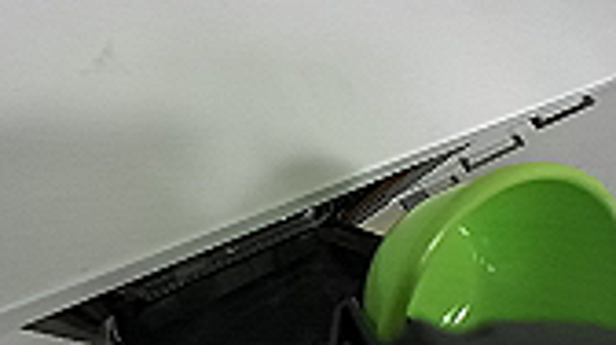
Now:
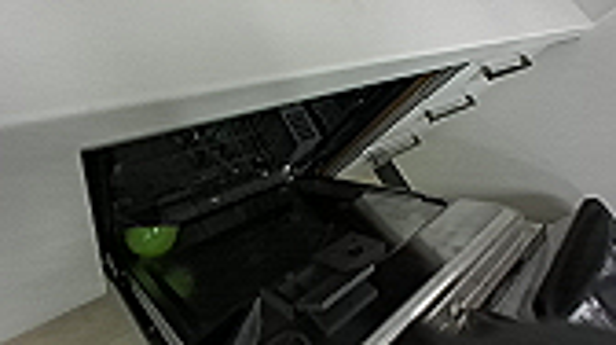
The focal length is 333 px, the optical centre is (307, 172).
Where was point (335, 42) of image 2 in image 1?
[300, 161]
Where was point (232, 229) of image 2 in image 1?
[245, 287]
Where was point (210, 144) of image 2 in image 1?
hidden
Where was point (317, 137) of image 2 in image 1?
hidden
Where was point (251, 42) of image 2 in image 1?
[167, 190]
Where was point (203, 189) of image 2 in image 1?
hidden
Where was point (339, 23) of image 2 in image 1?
[310, 130]
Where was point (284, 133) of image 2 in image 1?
hidden
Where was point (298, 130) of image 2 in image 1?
hidden
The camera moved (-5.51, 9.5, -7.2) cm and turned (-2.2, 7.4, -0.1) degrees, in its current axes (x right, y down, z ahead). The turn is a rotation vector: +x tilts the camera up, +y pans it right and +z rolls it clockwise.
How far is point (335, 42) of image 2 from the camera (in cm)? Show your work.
Same point in image 1: (300, 161)
Lens distortion: small
Corrected for the turn = (300, 161) rotated by (2.2, -7.4, 0.1) degrees = (257, 148)
Parallax in y = 148 - 42 = 106 px
Pixels from centre = 148 - 172 = -24 px
Depth = (focal length * move down - pixels from centre * move ahead) / parallax = (333 * 9.5 - (-24) * (-7.2)) / 106 = (3163.5 - 172.8) / 106 = 2990.7 / 106 = 28.2 cm
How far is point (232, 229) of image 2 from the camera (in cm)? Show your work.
Same point in image 1: (245, 287)
Lens distortion: small
Corrected for the turn = (245, 287) rotated by (2.2, -7.4, 0.1) degrees = (200, 276)
Parallax in y = 276 - 229 = 47 px
Pixels from centre = 276 - 172 = 104 px
Depth = (focal length * move down - pixels from centre * move ahead) / parallax = (333 * 9.5 - 104 * (-7.2)) / 47 = (3163.5 - (-748.8)) / 47 = 3912.3 / 47 = 83.2 cm
